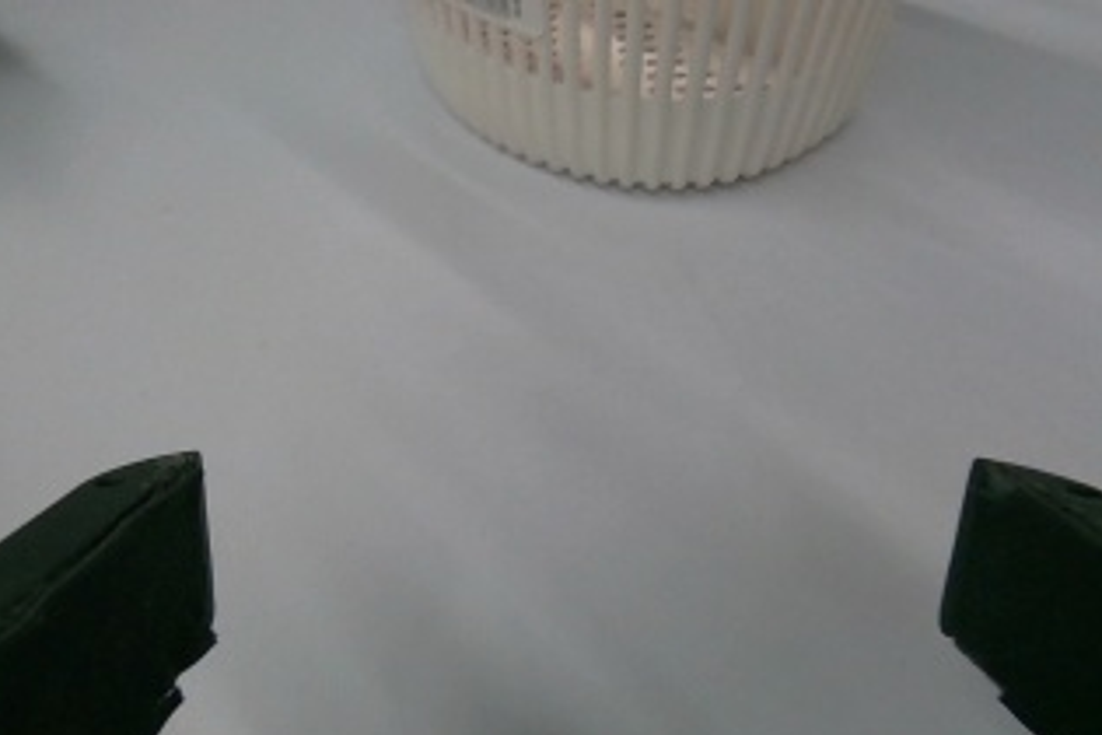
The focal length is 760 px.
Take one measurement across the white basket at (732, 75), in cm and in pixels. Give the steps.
Real size ~ 12.2 cm
Edge pixels: (439, 94), (858, 94)
Size in pixels = 858 - 439 = 419 px
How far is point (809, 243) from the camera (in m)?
0.20
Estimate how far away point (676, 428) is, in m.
0.17
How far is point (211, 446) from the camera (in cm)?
17.9
